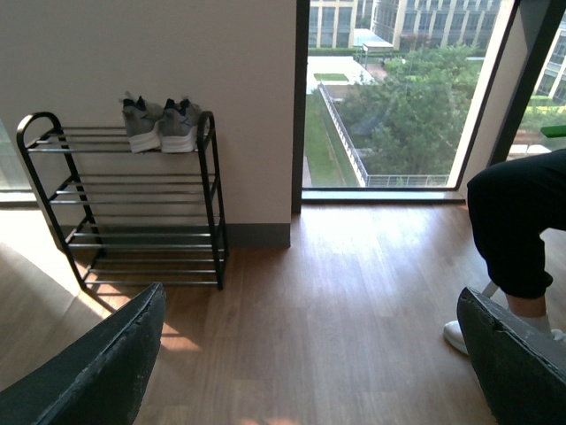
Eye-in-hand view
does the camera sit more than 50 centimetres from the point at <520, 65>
yep
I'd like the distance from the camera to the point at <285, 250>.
133.7 centimetres
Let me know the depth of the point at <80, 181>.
118.3 centimetres
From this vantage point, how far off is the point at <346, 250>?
134.8 centimetres
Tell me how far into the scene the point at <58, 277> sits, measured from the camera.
120.7 centimetres
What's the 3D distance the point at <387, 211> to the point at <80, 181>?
122.6 centimetres
